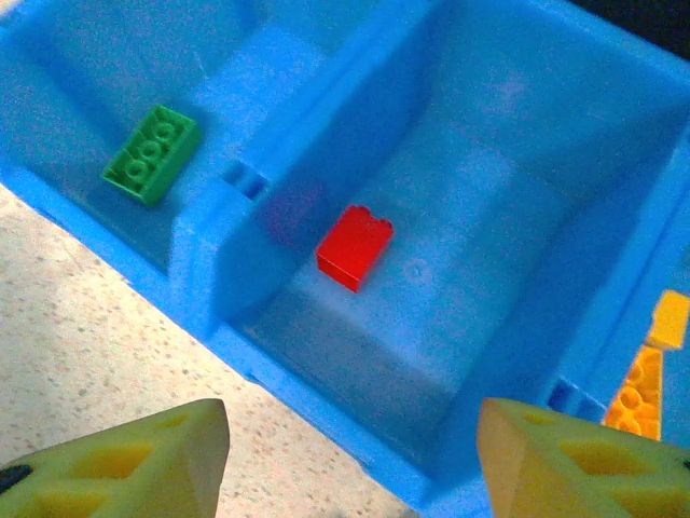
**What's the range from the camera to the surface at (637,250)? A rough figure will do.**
7 inches

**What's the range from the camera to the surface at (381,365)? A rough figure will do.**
10 inches

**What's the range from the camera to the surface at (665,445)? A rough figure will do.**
3 inches

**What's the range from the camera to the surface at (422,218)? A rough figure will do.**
11 inches

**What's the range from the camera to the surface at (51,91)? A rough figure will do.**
9 inches

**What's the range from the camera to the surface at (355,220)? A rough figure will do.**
10 inches

